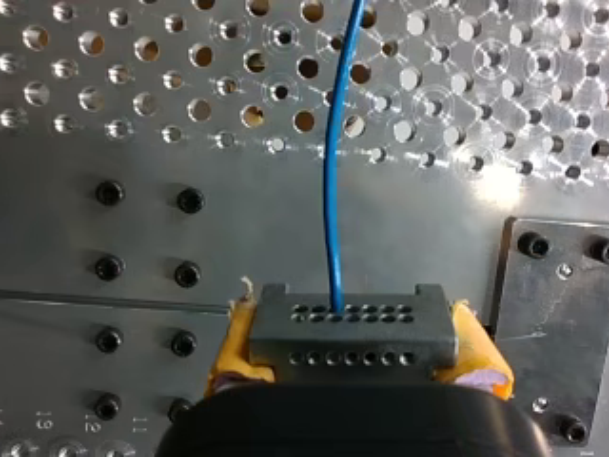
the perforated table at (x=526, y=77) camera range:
22.1 cm
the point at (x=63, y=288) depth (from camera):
23.9 cm
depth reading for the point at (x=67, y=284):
23.8 cm
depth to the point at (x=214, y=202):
23.2 cm
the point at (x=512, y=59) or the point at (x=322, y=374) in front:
the point at (x=322, y=374)
